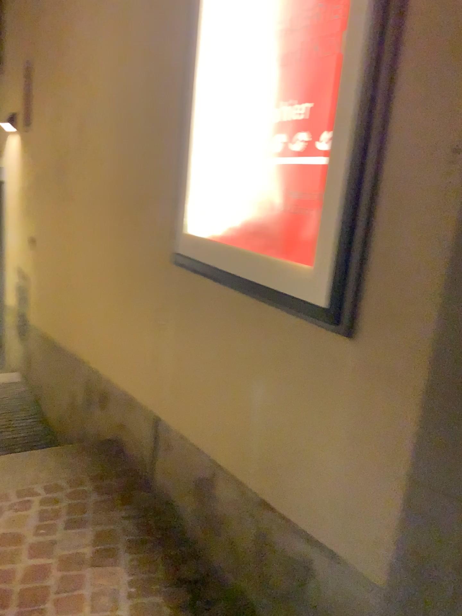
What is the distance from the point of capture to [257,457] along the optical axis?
1.51m

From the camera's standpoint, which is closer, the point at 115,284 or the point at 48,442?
the point at 115,284

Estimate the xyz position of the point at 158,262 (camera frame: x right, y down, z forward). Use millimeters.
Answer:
(-301, -165, 2156)

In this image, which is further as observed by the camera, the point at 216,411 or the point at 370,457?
the point at 216,411

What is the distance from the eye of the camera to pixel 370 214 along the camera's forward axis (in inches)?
43.3

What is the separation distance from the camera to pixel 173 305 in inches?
79.4

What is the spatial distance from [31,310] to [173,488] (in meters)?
3.11

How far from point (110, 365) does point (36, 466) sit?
1.98 feet

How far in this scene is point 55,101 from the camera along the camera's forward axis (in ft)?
12.3

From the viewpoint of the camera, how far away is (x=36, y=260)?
4453 millimetres

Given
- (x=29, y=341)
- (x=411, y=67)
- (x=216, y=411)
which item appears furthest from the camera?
(x=29, y=341)

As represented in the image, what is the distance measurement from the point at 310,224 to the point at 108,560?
136 cm

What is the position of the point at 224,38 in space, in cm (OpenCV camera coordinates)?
(-2, -92, 179)

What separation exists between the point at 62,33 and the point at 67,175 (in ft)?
3.16

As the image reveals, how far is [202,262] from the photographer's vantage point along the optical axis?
1.71m

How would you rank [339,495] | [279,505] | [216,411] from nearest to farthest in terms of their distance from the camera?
[339,495]
[279,505]
[216,411]

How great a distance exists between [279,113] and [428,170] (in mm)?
662

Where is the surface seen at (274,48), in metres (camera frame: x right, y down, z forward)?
(0.13, -0.76, 1.52)

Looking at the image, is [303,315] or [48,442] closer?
[303,315]

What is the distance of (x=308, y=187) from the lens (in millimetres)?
1394

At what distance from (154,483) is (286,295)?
53.3 inches

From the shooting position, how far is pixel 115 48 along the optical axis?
256 centimetres

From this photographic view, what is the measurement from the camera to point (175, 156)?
6.38 ft
